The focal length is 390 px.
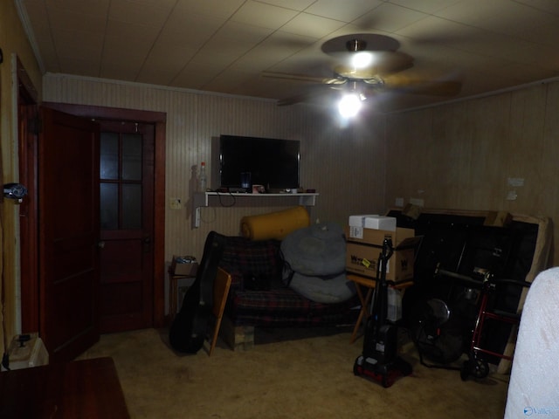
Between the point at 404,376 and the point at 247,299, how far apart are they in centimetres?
143

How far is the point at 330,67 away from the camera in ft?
10.4

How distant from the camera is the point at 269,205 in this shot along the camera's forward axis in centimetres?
452

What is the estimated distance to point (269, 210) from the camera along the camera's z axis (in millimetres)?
4520

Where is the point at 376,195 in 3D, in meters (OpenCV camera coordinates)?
(1.27, -0.18, 5.16)

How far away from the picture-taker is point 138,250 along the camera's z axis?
4000 mm

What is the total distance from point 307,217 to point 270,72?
1687mm

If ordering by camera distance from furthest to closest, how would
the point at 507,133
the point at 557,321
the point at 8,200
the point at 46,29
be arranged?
1. the point at 507,133
2. the point at 46,29
3. the point at 8,200
4. the point at 557,321

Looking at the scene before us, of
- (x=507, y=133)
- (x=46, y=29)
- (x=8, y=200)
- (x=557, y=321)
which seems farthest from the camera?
(x=507, y=133)

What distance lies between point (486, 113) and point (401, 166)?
1.22 meters

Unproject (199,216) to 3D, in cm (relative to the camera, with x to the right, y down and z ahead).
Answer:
(-84, 7, 414)

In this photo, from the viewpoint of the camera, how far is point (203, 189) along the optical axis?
4.00 m

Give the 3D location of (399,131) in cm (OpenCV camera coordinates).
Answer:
(152, -99, 496)

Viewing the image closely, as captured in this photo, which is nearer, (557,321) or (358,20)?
(557,321)

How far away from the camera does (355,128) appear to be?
16.3ft

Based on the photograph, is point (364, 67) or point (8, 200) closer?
point (8, 200)

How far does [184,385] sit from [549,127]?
3.71 meters

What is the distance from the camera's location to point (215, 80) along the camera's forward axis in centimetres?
366

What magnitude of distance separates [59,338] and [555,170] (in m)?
4.36

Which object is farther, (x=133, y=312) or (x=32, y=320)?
(x=133, y=312)

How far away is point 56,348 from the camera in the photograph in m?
3.04

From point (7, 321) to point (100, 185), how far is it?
6.80 ft

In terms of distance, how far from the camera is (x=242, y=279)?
369cm
